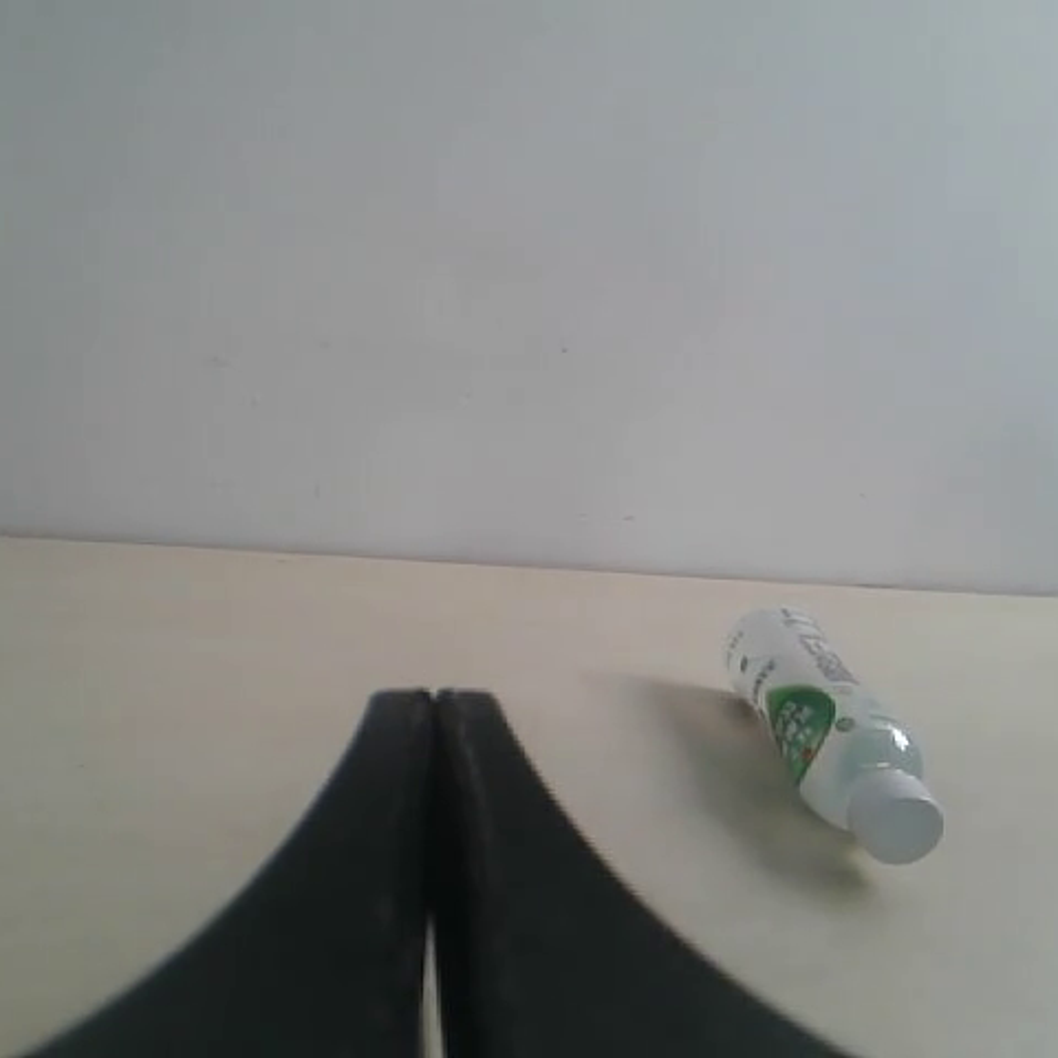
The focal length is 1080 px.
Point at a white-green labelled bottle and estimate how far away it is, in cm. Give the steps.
Position in the image: (856, 761)
Endpoints: (792, 771), (876, 700)
Apparent size = √((876 − 792)² + (771 − 700)²) = 110 px
Actual size ≈ 5.7 cm
Depth = focal length × actual size ÷ apparent size = 1080 × 5.7 ÷ 110 = 56.0 cm
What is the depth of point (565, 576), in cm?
80.5
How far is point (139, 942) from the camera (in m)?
0.400
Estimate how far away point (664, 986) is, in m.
0.066
